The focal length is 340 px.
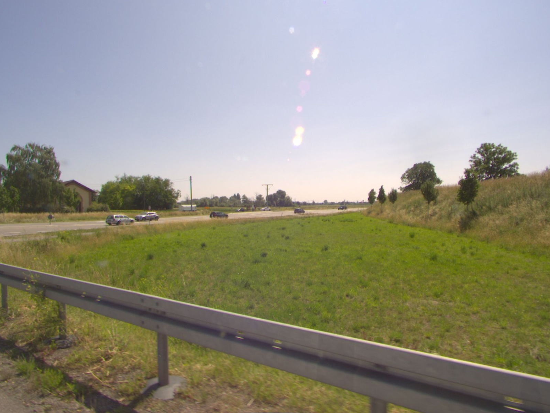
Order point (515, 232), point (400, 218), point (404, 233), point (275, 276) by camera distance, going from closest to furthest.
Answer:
point (275, 276) < point (515, 232) < point (404, 233) < point (400, 218)

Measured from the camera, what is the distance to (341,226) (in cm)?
5086

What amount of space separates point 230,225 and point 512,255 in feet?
132

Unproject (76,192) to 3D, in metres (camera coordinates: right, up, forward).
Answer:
(-41.19, 2.67, 69.71)

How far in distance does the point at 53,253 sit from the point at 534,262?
28769 millimetres

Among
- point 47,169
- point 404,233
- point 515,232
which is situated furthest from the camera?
point 47,169

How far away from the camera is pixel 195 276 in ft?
53.6

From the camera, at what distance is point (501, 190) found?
35.2 metres

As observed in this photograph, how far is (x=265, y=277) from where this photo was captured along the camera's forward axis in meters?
16.0

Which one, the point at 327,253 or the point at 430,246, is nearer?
the point at 327,253

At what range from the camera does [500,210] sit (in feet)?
107

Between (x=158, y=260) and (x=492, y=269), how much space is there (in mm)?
19302

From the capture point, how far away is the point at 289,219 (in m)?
72.8

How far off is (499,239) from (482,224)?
5.73 metres

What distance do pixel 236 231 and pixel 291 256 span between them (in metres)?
20.7

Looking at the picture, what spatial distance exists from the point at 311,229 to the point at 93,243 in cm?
2608

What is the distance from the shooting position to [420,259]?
20548 millimetres

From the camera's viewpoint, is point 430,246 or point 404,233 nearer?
point 430,246

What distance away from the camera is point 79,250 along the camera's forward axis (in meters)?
24.8

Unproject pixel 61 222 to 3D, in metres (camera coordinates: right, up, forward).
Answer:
(-30.95, -2.23, 48.71)

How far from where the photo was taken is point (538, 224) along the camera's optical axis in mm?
25091

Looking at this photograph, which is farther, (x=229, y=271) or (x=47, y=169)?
(x=47, y=169)

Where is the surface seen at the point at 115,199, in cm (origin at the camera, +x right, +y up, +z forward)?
(-3283, 132, 6925)
